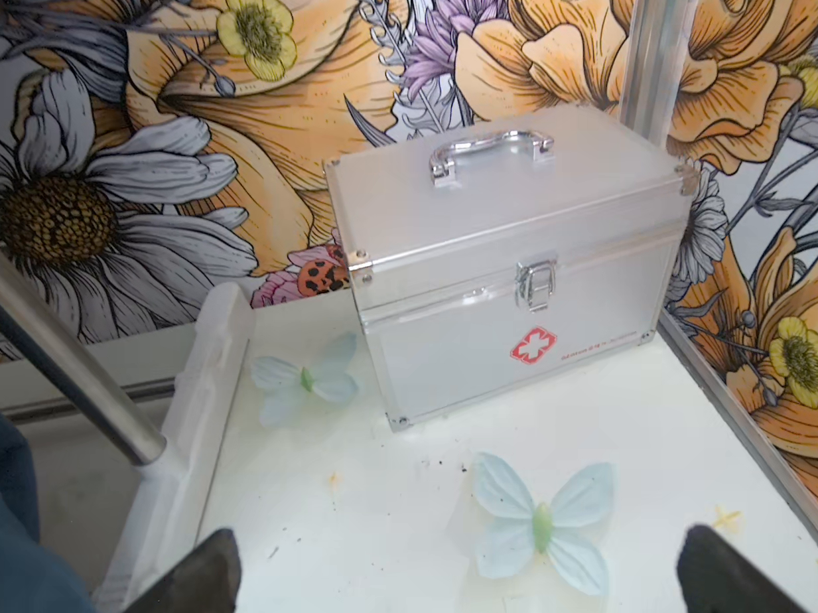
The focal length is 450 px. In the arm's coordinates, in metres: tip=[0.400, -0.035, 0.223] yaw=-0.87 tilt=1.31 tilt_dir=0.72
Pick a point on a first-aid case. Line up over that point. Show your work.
First-aid case: at (513, 225)
Where the gripper would land: below the picture
Gap right in the picture: about 0.027 m
Gap up in the picture: about 0.207 m
Picture right, in the arm's axes = (cos(yaw), sin(yaw)) = (cos(-0.87), sin(-0.87)) = (0.645, -0.764)
Picture up, in the arm's axes = (-sin(yaw), cos(yaw)) = (0.764, 0.645)
Move = gap right * picture right + gap up * picture up = 0.027 * (0.645, -0.764) + 0.207 * (0.764, 0.645) = (0.176, 0.113) m
New position = tip + move = (0.400, -0.035) + (0.176, 0.113) = (0.576, 0.078) m
Distance to move = sqrt(0.176^2 + 0.113^2) = 0.209 m
Lined up before the move (within 0.02 m)? 0.209 >= 0.02, so no
